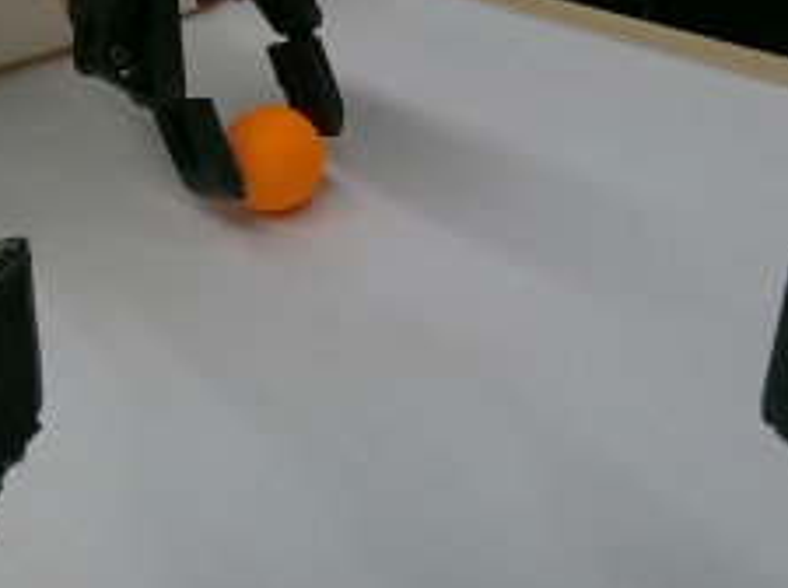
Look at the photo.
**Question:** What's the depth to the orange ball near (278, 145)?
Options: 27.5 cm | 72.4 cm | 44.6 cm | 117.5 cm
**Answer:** 27.5 cm

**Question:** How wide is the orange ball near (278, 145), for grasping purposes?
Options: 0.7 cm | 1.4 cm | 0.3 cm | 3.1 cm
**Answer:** 3.1 cm

